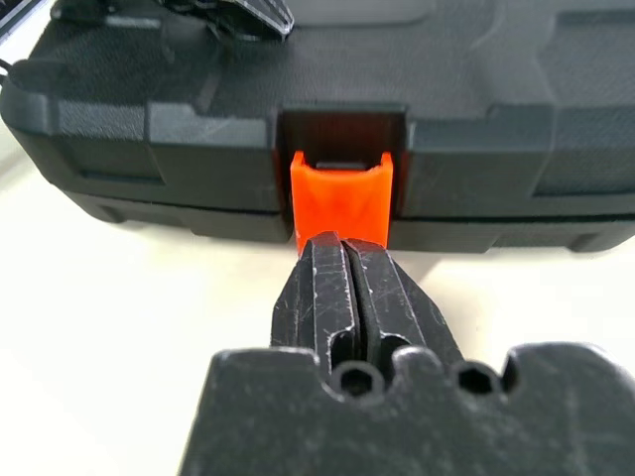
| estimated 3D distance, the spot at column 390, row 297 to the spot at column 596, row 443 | 4cm |
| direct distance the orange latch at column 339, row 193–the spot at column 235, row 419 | 7cm |
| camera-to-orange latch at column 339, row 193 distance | 10cm |
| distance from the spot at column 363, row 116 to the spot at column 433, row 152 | 2cm |
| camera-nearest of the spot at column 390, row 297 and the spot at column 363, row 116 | the spot at column 390, row 297 |
